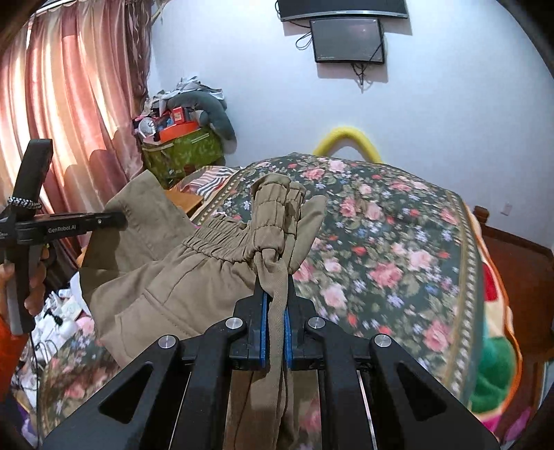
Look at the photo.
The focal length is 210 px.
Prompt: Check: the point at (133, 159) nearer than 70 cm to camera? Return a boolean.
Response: false

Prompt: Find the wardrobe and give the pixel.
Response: I'd need a view that shows the wardrobe, and this one doesn't.

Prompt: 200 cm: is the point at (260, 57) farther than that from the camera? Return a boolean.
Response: false

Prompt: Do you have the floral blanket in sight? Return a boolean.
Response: true

